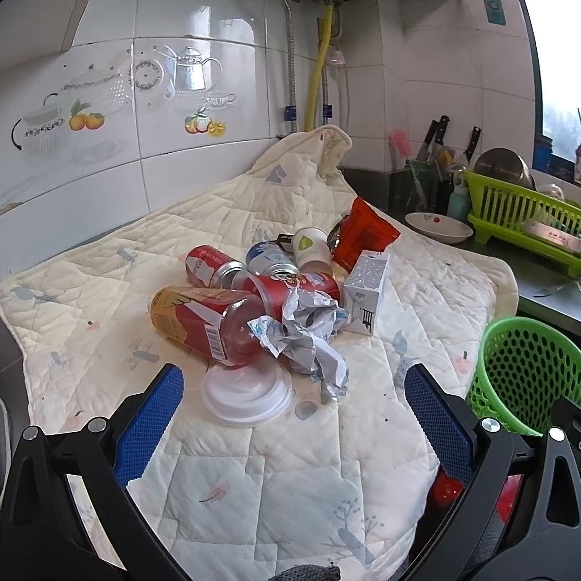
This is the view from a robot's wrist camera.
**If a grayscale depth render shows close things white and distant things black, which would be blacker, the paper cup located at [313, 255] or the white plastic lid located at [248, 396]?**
The paper cup.

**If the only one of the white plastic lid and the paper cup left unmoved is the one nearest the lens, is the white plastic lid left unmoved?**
Yes.

